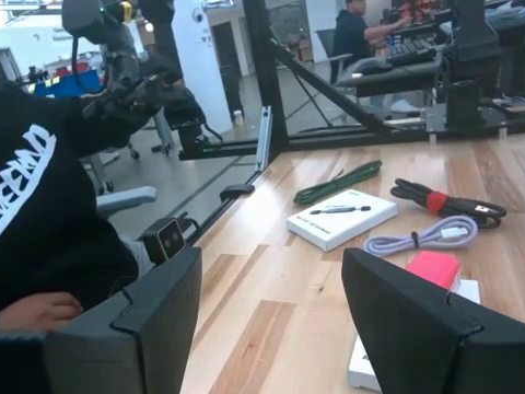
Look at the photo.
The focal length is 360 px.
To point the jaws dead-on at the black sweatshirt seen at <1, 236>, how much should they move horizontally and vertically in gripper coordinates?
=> Left: 29.0 centimeters / down: 13.1 centimeters.
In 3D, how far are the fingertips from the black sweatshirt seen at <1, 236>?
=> 42.0 centimeters.
